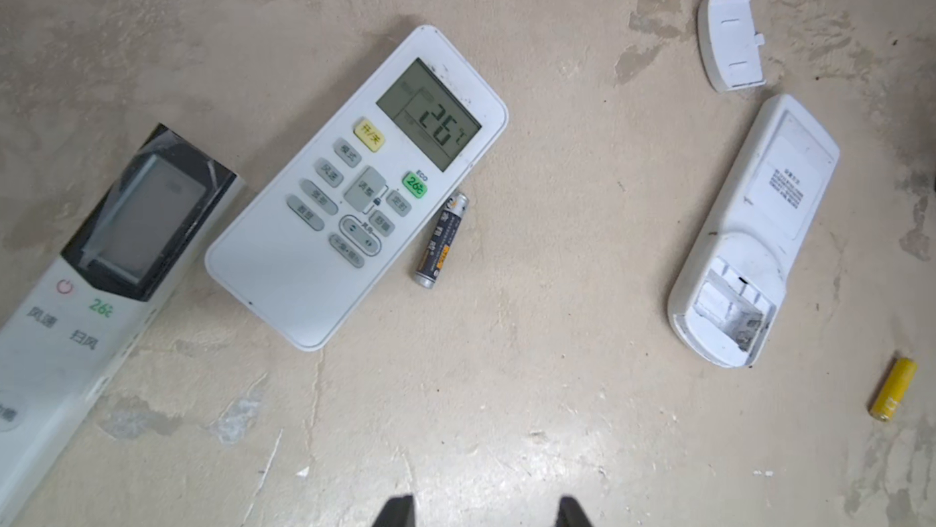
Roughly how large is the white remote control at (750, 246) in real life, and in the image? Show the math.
True size ≈ 14.8 cm
Endpoints: (700, 356), (811, 116)
Apparent size = √((811 − 700)² + (356 − 116)²) = 264 px
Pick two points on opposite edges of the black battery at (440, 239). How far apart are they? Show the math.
True size ≈ 4.3 cm
Endpoints: (422, 284), (461, 192)
Apparent size = √((461 − 422)² + (284 − 192)²) = 100 px
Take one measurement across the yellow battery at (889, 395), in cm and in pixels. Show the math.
True size ≈ 4.3 cm
Endpoints: (878, 418), (909, 359)
Apparent size = √((909 − 878)² + (418 − 359)²) = 67 px
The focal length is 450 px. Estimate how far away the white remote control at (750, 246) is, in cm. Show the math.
Distance = focal length × true size ÷ apparent size = 450 × 14.8 ÷ 264 = 25.2 cm
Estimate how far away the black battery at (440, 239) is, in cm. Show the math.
Distance = focal length × true size ÷ apparent size = 450 × 4.3 ÷ 100 = 19.4 cm
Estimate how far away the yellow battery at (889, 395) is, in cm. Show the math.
Distance = focal length × true size ÷ apparent size = 450 × 4.3 ÷ 67 = 28.9 cm
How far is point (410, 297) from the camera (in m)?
0.203
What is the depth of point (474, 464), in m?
0.212
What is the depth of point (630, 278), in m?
0.239
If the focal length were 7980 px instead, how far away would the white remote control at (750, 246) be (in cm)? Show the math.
Distance = focal length × true size ÷ apparent size = 7980 × 14.8 ÷ 264 = 447.4 cm
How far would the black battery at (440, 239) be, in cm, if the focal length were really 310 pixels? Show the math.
Distance = focal length × true size ÷ apparent size = 310 × 4.3 ÷ 100 = 13.3 cm
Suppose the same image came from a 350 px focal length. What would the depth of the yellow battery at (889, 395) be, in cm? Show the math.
Distance = focal length × true size ÷ apparent size = 350 × 4.3 ÷ 67 = 22.5 cm
